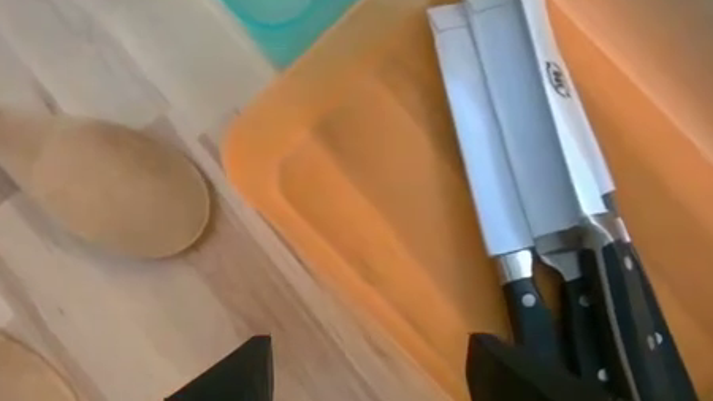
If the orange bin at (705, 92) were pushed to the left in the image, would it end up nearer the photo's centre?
yes
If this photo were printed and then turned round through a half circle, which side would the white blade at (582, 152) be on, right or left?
left
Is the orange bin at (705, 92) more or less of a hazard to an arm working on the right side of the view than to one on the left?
more
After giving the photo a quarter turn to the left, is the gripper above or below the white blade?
below
